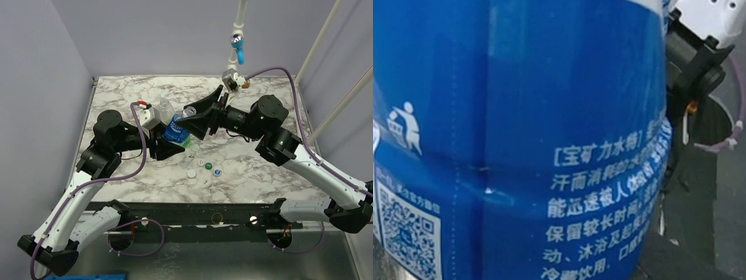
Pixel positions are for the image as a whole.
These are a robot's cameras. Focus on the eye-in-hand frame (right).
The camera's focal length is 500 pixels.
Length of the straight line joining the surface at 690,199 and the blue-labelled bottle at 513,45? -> Roughly 55.7 centimetres.
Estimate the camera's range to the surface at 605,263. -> Roughly 7.5 centimetres.
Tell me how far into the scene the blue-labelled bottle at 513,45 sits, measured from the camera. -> Roughly 5.6 centimetres.
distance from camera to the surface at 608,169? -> Roughly 6.7 centimetres.
